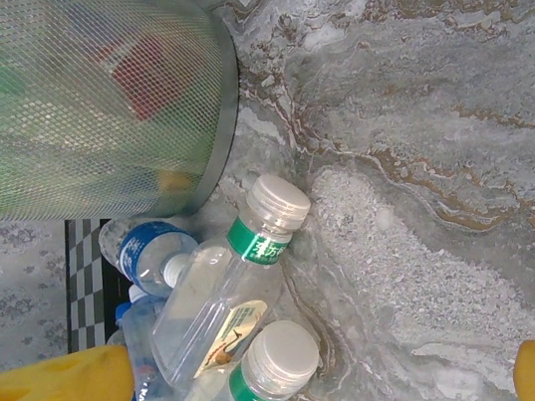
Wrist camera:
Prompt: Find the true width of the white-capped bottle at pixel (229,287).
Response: Approximately 6.7 cm.

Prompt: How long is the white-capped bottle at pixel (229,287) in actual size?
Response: Looks like 16.5 cm.

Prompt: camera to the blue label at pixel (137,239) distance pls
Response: 34.3 cm.

